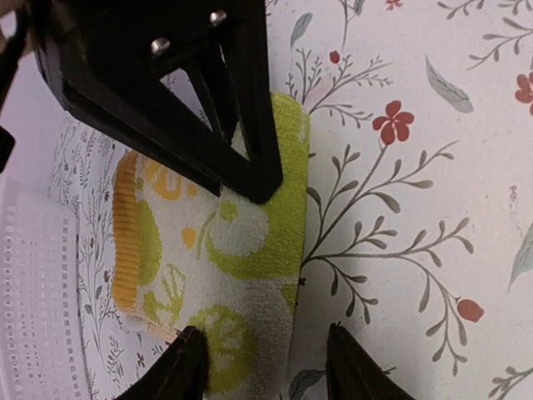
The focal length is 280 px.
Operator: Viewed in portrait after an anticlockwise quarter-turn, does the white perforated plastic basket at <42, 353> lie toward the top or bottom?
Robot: bottom
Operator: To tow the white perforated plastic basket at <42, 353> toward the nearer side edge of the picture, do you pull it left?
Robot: yes
